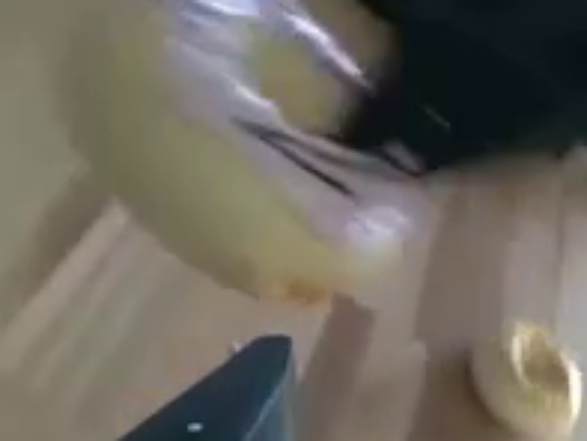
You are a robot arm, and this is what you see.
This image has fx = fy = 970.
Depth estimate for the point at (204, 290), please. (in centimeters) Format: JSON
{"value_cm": 33.9}
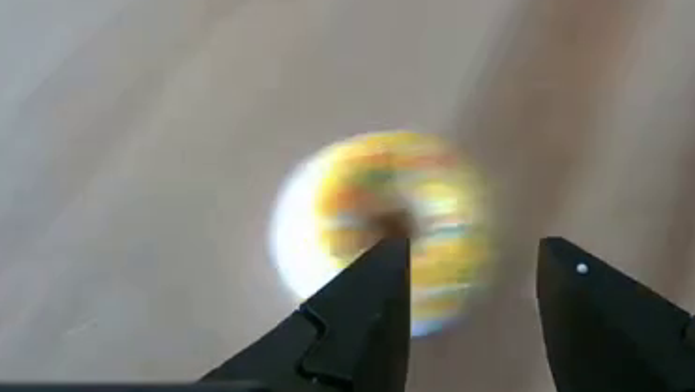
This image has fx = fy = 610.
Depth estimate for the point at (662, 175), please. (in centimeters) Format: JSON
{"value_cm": 17.3}
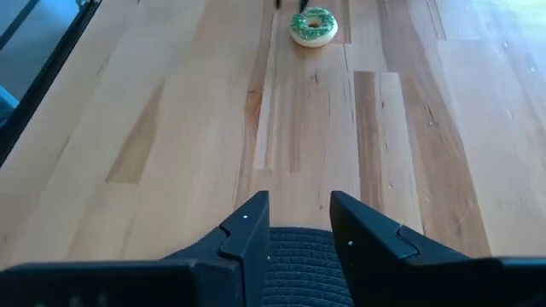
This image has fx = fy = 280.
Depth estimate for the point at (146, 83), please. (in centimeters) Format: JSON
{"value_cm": 28.3}
